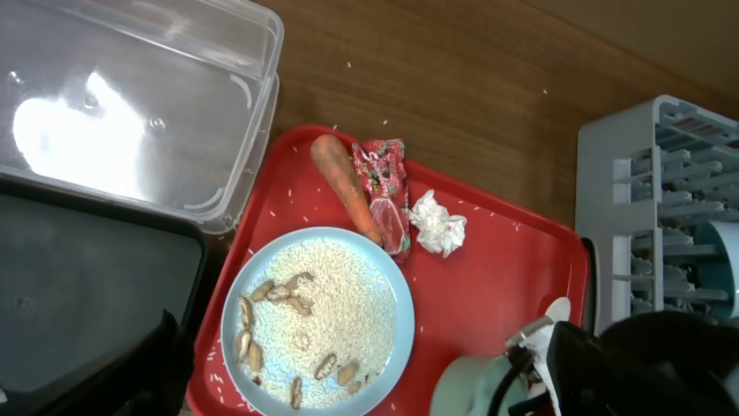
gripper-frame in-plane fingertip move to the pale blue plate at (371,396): right 0.1 centimetres; down 25.3 centimetres
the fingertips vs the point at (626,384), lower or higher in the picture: higher
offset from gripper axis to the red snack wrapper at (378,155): right 0.8 centimetres; down 5.2 centimetres
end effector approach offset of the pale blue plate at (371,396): 17.6 centimetres
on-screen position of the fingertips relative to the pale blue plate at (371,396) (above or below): above
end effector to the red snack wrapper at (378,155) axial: 31.3 centimetres
